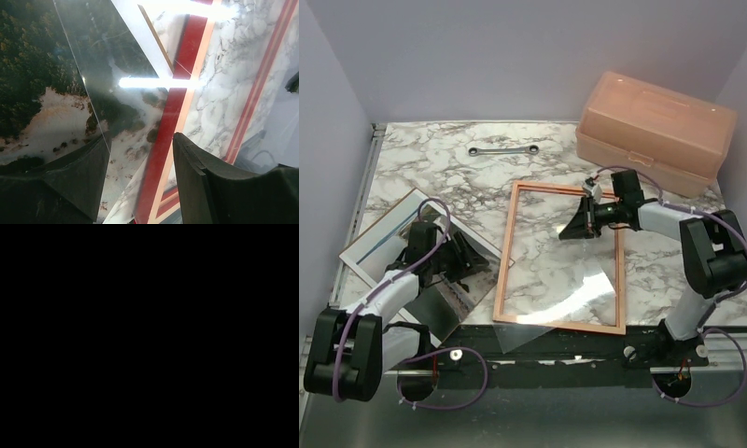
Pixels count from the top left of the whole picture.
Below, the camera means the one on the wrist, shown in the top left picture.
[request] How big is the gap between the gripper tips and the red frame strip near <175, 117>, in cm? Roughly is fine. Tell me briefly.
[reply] The red frame strip near <175, 117> is located 5cm from the end effector's fingertips.
